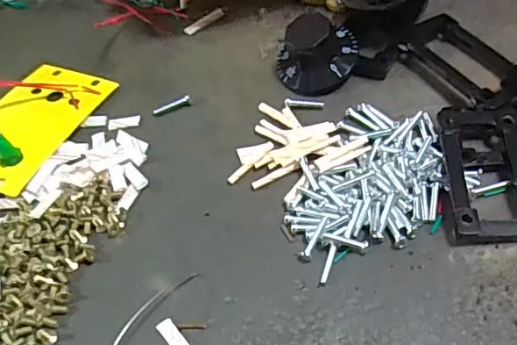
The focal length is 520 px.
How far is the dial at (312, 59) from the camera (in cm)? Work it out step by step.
Endpoints: (317, 11), (317, 96)
Real size ≈ 4.9 cm
Size in the image = 96 − 11 = 85 px
Depth = focal length × real size ÷ size in the image = 520 × 4.9 ÷ 85 = 30.0 cm
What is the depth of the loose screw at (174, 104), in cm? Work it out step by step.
Endpoints: (153, 115), (191, 98)
Real size ≈ 2.4 cm
Size in the image = √((191 − 153)² + (115 − 98)²) = 42 px
Depth = focal length × real size ÷ size in the image = 520 × 2.4 ÷ 42 = 29.7 cm
